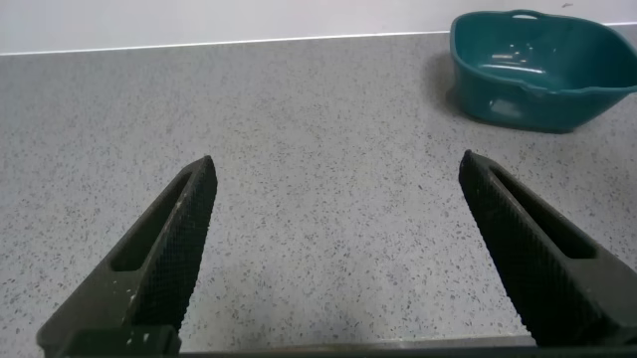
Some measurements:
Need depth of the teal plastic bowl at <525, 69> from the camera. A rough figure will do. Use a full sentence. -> The estimated depth of the teal plastic bowl at <525, 69> from the camera is 500 mm.
